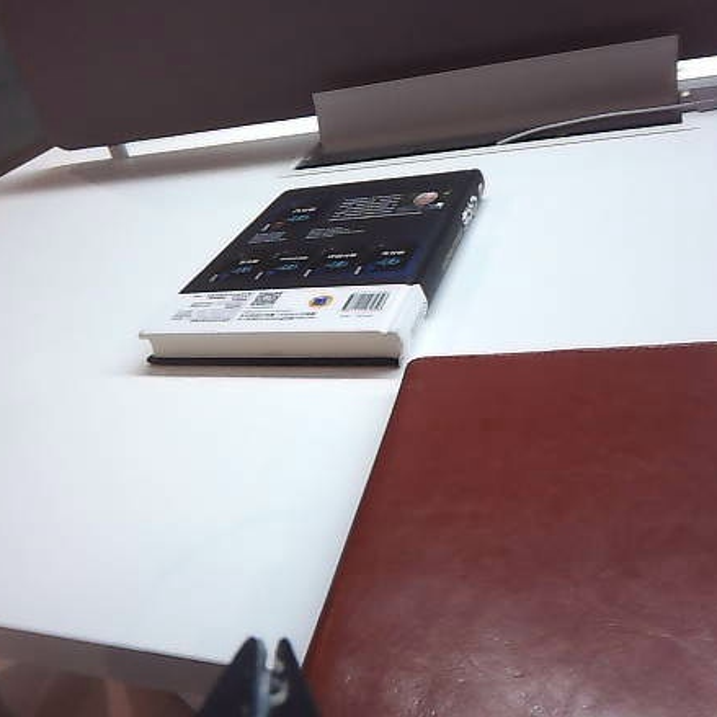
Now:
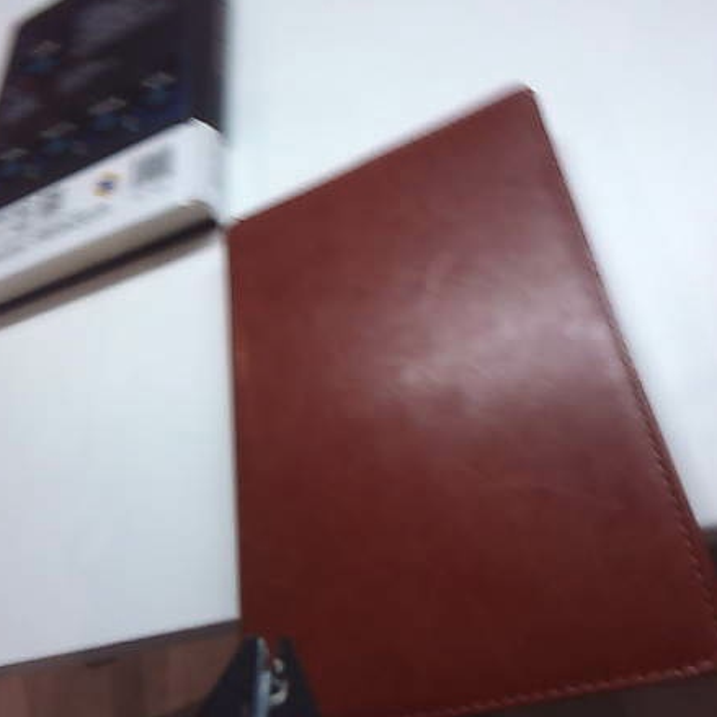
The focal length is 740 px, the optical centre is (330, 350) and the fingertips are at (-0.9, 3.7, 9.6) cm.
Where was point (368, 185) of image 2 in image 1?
[556, 365]
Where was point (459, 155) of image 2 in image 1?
[650, 370]
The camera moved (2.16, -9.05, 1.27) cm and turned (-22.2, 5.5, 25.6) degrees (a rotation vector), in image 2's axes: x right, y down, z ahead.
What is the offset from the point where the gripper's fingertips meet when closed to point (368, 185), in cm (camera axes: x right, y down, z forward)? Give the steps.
Match in image 1: (556, 365)
Lens distortion: small
Corrected for the turn = (556, 365) rotated by (22.2, -5.5, -25.6) degrees = (416, -16)
Shift in y = -16 - 185 = -201 px
Pixels from centre = -16 - 350 = -366 px
Depth = (focal length * move down - pixels from centre * move ahead) / shift = (740 * (-9.05) - (-366) * 1.27) / (-201) = (-6697 - (-464.82)) / (-201) = -6232.18 / (-201) = 31.0 cm
Right of the camera = (x - centre x) * depth / focal length = (368 - 330) * 31.0 / 740 = 1.6 cm
Down from the camera = (y - centre y) * depth / focal length = (185 - 350) * 31.0 / 740 = -6.9 cm
Offset = (right, down, depth) - fingertips = (1.6, -6.9, 31.0) - (-0.9, 3.7, 9.6) = (2.5, -10.6, 21.4) cm
Between the fingers? no
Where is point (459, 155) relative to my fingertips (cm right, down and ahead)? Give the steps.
Match in image 1: (650, 370)
Lens distortion: small
Corrected for the turn = (650, 370) rotated by (22.2, -5.5, -25.6) degrees = (508, -54)
Shift in y = -54 - 155 = -209 px
Pixels from centre = -54 - 350 = -404 px
Depth = (focal length * move down - pixels from centre * move ahead) / shift = (740 * (-9.05) - (-404) * 1.27) / (-209) = (-6697 - (-513.08)) / (-209) = -6183.92 / (-209) = 29.6 cm
Right of the camera = (x - centre x) * depth / focal length = (459 - 330) * 29.6 / 740 = 5.2 cm
Down from the camera = (y - centre y) * depth / focal length = (155 - 350) * 29.6 / 740 = -7.8 cm
Offset = (right, down, depth) - fingertips = (5.2, -7.8, 29.6) - (-0.9, 3.7, 9.6) = (6.1, -11.5, 20.0) cm
Between the fingers? no
